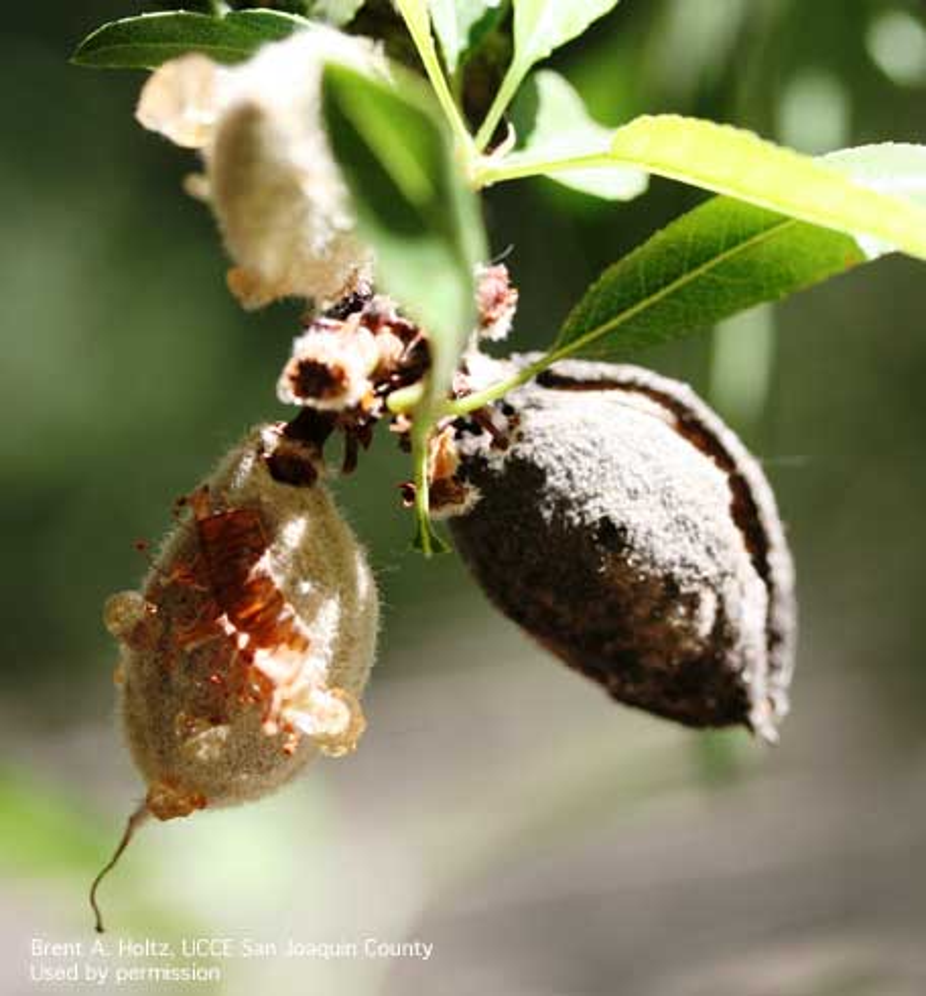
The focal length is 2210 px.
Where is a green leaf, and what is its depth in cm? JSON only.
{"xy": [411, 204], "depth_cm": 12.8}
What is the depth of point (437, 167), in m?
0.128
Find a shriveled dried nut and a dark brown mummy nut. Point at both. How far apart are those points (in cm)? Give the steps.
Shriveled dried nut: at (246, 637), depth: about 15.1 cm
Dark brown mummy nut: at (638, 545), depth: about 16.8 cm
Gap across the image: about 2.9 cm
Depth gap = 16.8 - 15.1 = 1.7 cm
Straight-line distance = sqrt(gap across the image^2 + depth gap^2) = sqrt(2.9^2 + 1.7^2) = 3.4 cm
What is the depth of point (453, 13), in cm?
17.1
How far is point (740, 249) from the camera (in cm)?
15.6
